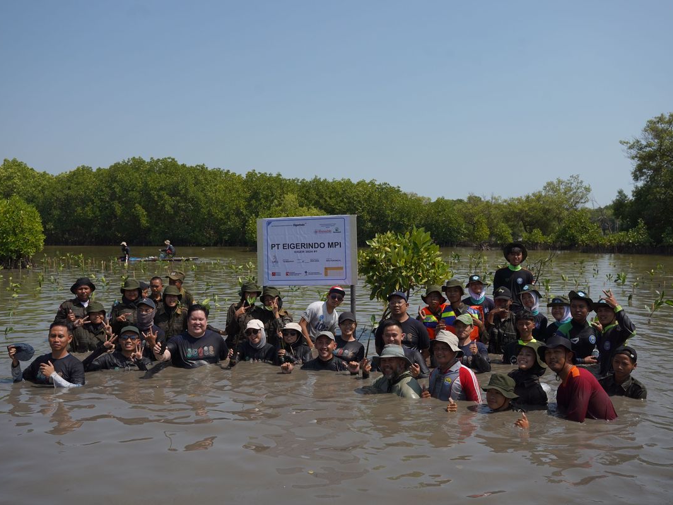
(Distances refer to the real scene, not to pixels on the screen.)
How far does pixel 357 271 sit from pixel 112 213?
72.0 meters

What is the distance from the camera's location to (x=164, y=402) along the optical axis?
7.22m

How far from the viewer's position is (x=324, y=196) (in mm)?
76927

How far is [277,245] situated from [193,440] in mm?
4976

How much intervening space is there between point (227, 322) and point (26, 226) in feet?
77.0

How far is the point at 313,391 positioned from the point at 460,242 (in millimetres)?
68951

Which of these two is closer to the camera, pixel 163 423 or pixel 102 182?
pixel 163 423

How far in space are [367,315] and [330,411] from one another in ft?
26.4

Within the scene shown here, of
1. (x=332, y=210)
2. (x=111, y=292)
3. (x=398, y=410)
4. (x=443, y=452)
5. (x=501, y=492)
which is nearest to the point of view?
(x=501, y=492)

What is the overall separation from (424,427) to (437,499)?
1.63 m

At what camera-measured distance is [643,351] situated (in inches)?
420

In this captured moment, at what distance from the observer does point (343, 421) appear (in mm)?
6462

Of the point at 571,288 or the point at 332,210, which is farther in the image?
the point at 332,210

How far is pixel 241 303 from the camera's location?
9791mm

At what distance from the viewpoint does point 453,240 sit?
7420cm

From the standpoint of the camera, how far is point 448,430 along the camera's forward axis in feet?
20.0

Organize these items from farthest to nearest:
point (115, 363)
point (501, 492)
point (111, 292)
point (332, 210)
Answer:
point (332, 210) → point (111, 292) → point (115, 363) → point (501, 492)

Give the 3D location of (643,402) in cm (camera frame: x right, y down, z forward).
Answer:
(373, 182, 728)

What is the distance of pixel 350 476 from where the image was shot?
4962 millimetres

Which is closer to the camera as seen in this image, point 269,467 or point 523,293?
point 269,467

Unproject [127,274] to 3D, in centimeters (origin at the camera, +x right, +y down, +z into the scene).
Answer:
(-907, 97, 2576)

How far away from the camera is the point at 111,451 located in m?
5.52

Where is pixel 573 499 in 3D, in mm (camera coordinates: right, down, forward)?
(1803, 1878, 4552)
